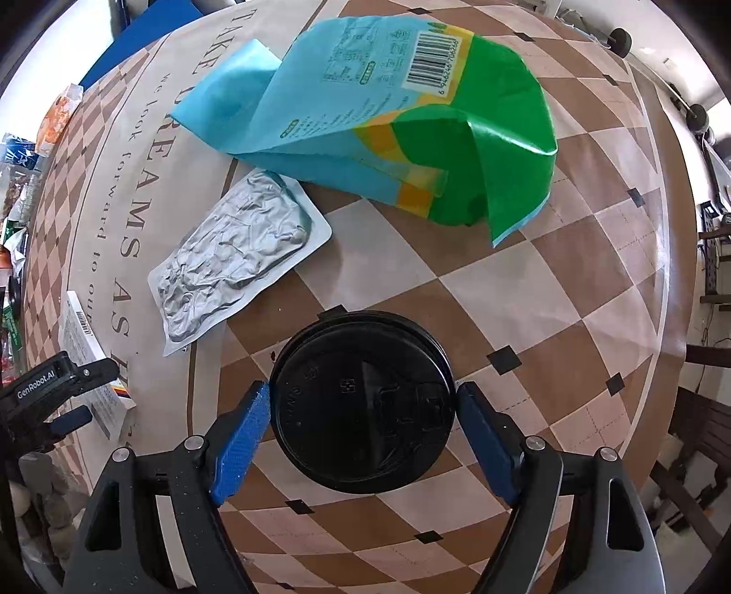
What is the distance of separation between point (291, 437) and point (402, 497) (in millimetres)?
88

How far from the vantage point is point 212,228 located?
0.481ft

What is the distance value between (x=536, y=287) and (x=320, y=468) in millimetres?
141

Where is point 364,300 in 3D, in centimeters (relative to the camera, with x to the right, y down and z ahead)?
(0.2, -0.5, 14.3)

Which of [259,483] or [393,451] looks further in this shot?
[259,483]

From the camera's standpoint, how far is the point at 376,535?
0.482 feet

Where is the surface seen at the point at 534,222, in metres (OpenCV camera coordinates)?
(0.097, -0.049, 0.131)

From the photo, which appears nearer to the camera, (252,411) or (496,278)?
(252,411)

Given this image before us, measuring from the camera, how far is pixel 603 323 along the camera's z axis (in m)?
0.126

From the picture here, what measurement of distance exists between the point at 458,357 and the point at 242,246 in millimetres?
130

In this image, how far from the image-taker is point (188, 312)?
14.9 centimetres

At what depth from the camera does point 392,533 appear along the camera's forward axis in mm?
145

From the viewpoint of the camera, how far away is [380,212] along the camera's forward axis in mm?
143

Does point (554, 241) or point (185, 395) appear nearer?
point (554, 241)

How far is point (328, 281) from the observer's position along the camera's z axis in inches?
5.74

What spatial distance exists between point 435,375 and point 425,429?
0.023 metres

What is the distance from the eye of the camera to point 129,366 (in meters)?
0.165

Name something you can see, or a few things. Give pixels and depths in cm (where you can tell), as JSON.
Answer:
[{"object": "checkered tablecloth", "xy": [526, 283], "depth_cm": 13.3}, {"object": "round black cup lid", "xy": [363, 402], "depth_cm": 10.7}, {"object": "crumpled silver blister pack", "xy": [238, 247], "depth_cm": 14.3}, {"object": "box", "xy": [85, 338]}]
